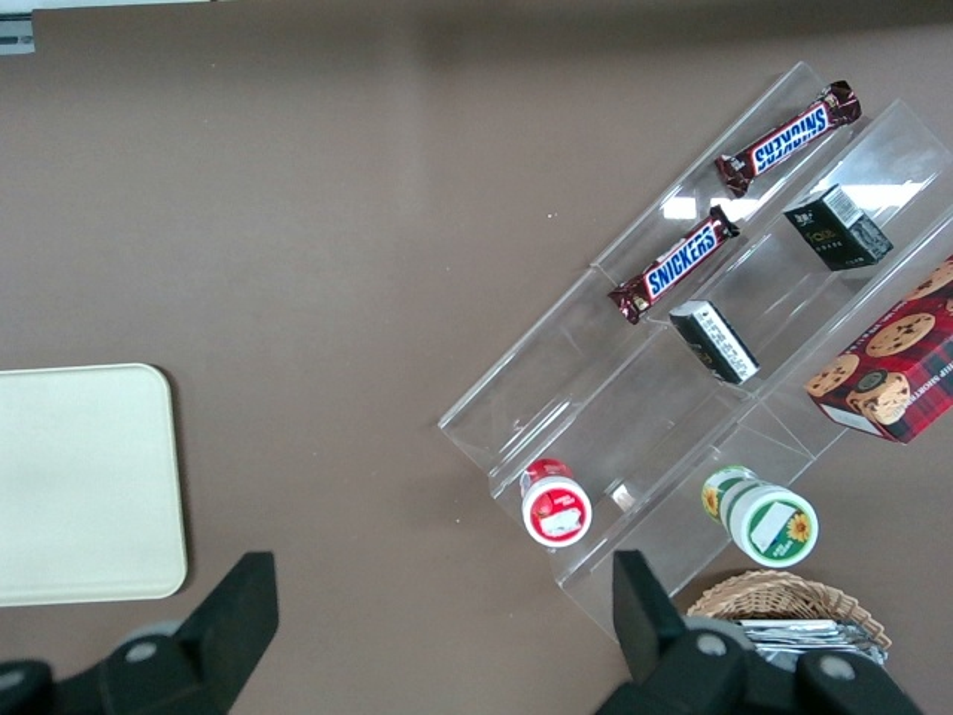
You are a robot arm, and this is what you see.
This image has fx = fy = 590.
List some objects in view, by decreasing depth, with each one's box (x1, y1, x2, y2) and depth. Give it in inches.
1. clear acrylic organizer: [439, 63, 953, 633], 24.5 in
2. chocolate bar: [609, 206, 739, 325], 21.3 in
3. small black box: [785, 185, 893, 271], 18.7 in
4. chocolate bar: [670, 301, 759, 384], 17.9 in
5. white red round container: [520, 459, 593, 548], 16.3 in
6. white green round container: [701, 465, 819, 568], 14.9 in

